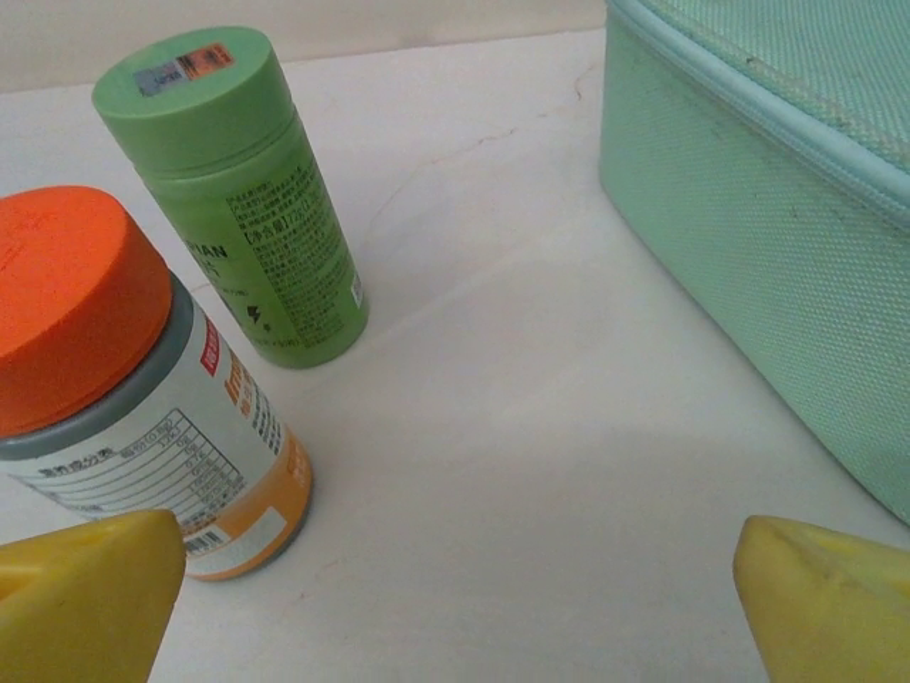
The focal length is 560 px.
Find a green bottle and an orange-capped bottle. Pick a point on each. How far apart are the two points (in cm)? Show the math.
Green bottle: pixel (243, 199), depth ≈ 15.6 cm
Orange-capped bottle: pixel (115, 386), depth ≈ 10.5 cm
Gap across the image ≈ 4.8 cm
Depth gap = 15.6 - 10.5 = 5.1 cm
Distance = √(gap across the image² + depth gap²) = √(4.8² + 5.1²) = 7.0 cm
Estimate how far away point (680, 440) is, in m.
0.18
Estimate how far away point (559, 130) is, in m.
0.30
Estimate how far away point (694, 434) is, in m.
0.18
